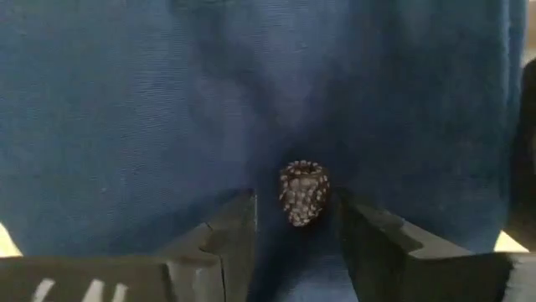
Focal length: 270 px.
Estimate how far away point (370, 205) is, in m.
0.09
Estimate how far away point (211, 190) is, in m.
0.10
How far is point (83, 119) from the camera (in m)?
0.09
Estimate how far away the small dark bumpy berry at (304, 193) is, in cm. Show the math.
True size ≈ 2.5 cm
Edges: (303, 226), (305, 161)
Size in pixels = √((305 − 303)² + (226 − 161)²) = 65 px
Depth = focal length × true size ÷ size in pixels = 270 × 2.5 ÷ 65 = 10.4 cm
